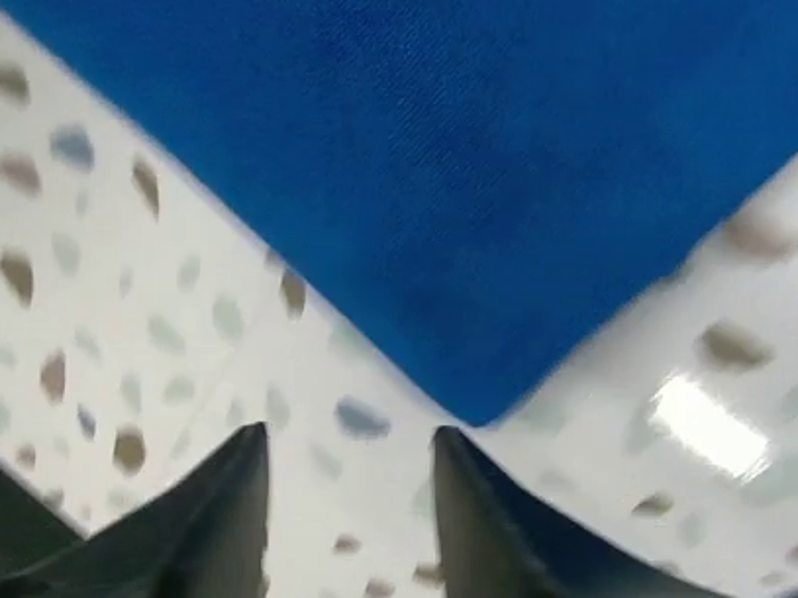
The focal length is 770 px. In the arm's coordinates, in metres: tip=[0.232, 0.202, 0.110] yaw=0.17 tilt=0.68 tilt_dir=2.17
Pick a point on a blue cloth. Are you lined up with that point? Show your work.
Blue cloth: pixel (483, 93)
Where the gripper would land, going straight down: (450, 335)
Error right in the image ≈ 0.009 m
Error up in the image ≈ 0.069 m
Image right, in the arm's axes = (cos(yaw), sin(yaw)) = (cos(0.17), sin(0.17)) = (0.986, 0.169)
Image up, in the arm's axes = (-sin(yaw), cos(yaw)) = (-0.169, 0.986)
Move = error right × image right + error up × image up = 0.009 × (0.986, 0.169) + 0.069 × (-0.169, 0.986) = (-0.003, 0.070) m
Goal = tip + move = (0.232, 0.202) + (-0.003, 0.070) = (0.229, 0.272) m
Length of the move = √((-0.003)² + 0.070²) = 0.070 m
Lined up (within 0.02 m)? 0.070 ≥ 0.02, so no
